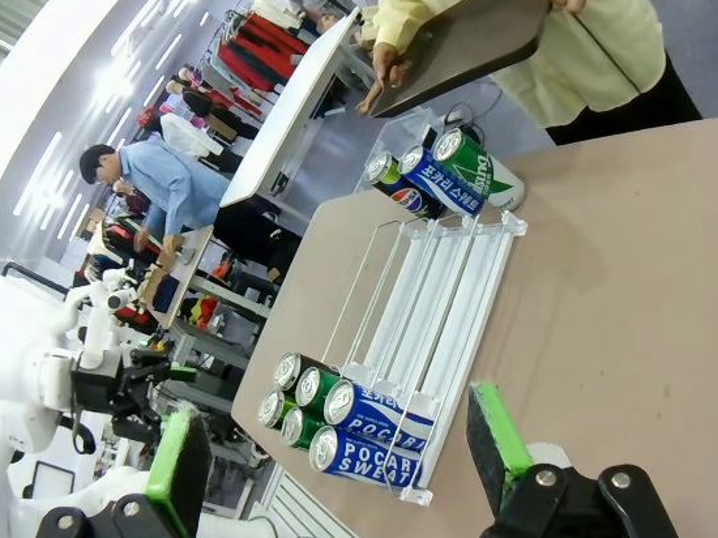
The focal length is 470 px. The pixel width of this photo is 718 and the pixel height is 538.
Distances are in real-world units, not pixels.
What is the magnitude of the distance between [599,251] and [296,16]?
147.99 inches

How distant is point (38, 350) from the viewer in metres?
0.533

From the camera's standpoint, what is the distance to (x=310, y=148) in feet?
14.852

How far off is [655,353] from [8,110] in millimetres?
4455

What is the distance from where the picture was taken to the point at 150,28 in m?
3.843

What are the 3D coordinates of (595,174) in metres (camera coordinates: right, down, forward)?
(0.292, -0.118, 0.532)

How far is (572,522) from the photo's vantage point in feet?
0.289

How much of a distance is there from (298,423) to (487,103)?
228.2 centimetres

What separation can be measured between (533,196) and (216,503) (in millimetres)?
3096

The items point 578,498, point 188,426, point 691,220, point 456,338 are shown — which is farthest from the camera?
point 456,338

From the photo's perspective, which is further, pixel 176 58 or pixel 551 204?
pixel 176 58

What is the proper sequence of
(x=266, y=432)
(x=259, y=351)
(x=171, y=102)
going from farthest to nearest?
(x=171, y=102) > (x=259, y=351) > (x=266, y=432)

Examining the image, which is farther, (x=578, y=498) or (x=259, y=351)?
(x=259, y=351)

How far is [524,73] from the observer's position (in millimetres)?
762

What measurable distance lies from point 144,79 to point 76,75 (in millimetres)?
684

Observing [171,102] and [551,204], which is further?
[171,102]

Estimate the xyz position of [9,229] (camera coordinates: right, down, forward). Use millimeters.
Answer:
(-3128, -369, 3449)

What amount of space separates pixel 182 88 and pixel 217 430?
297.7 centimetres

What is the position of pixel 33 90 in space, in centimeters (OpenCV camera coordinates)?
(-277.9, -152.5, 318.5)

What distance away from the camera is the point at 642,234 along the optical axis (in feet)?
1.454

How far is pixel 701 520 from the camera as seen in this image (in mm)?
272

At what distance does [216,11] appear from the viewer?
416.3 cm

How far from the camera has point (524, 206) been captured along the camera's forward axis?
2.018ft
